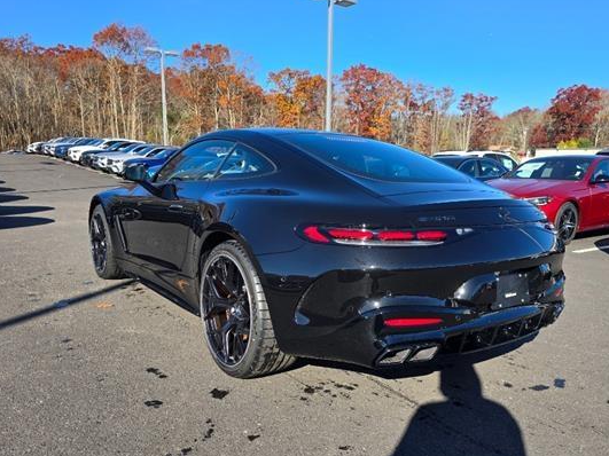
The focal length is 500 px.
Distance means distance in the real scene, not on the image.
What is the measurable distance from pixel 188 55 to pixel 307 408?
48469 millimetres

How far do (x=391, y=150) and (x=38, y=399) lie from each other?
2.71m

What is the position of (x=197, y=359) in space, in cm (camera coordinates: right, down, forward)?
(-70, 87, 331)

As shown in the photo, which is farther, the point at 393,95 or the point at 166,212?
the point at 393,95

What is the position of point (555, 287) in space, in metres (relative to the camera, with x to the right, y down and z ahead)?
(1.47, 0.34, 2.85)

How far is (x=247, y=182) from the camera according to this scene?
3119 millimetres

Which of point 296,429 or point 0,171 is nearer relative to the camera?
point 296,429

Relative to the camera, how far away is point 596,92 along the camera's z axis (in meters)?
52.1

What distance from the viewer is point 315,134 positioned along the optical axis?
3.66m

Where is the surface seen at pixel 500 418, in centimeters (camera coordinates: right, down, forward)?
(102, 99, 253)

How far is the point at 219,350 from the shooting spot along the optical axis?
10.2ft

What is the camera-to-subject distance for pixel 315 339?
97.5 inches

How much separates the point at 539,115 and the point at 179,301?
71818 mm

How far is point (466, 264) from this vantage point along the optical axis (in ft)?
7.81

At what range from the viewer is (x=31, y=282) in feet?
17.1

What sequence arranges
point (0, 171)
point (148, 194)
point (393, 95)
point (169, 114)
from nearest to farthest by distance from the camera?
point (148, 194) < point (0, 171) < point (393, 95) < point (169, 114)

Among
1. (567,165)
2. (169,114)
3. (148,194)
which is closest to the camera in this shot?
(148,194)

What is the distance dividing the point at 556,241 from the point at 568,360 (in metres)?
0.95

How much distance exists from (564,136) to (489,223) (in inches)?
2343

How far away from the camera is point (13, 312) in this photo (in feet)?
14.0

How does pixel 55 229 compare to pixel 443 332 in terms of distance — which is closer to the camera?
pixel 443 332

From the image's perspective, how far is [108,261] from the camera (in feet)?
16.4

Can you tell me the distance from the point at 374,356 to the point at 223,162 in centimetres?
185
